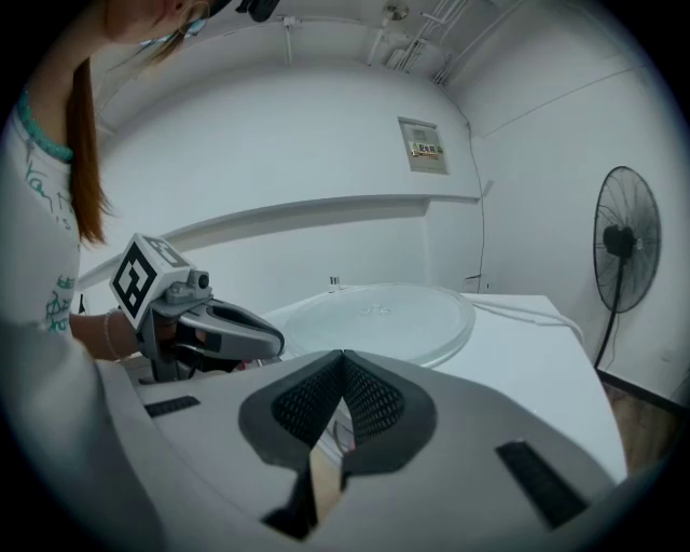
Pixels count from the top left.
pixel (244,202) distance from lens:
94.4 centimetres
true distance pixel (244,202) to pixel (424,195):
138.4 centimetres
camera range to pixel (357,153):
105.5 centimetres
